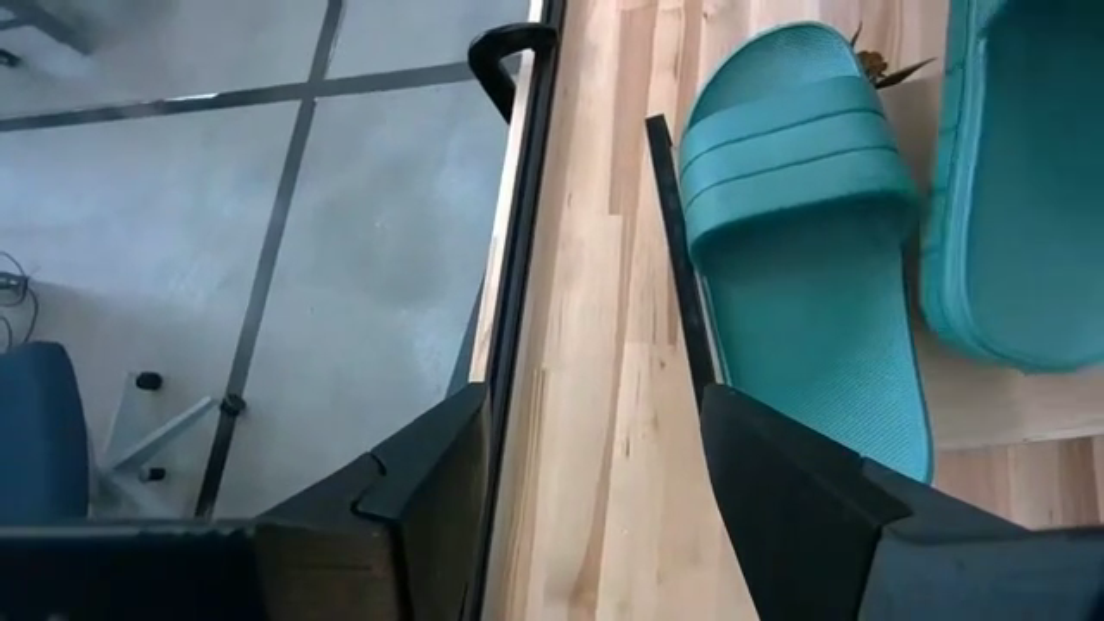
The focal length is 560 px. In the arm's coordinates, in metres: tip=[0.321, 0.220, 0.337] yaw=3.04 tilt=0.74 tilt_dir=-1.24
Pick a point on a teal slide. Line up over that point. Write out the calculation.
Teal slide: pixel (799, 192)
Spot straight below the gripper: (739, 473)
Offset right in the picture: about 0.053 m
Offset up in the picture: about 0.113 m
Picture right, in the arm's axes = (cos(yaw), sin(yaw)) = (cos(3.04), sin(3.04)) = (-0.995, 0.101)
Picture up, in the arm's axes = (-sin(yaw), cos(yaw)) = (-0.101, -0.995)
Move = offset right * picture right + offset up * picture up = 0.053 * (-0.995, 0.101) + 0.113 * (-0.101, -0.995) = (-0.064, -0.107) m
New position = tip + move = (0.321, 0.220) + (-0.064, -0.107) = (0.257, 0.113) m
Length of the move = sqrt((-0.064)^2 + (-0.107)^2) = 0.125 m
Lined up before moving (within 0.02 m)? 0.125 >= 0.02, so no
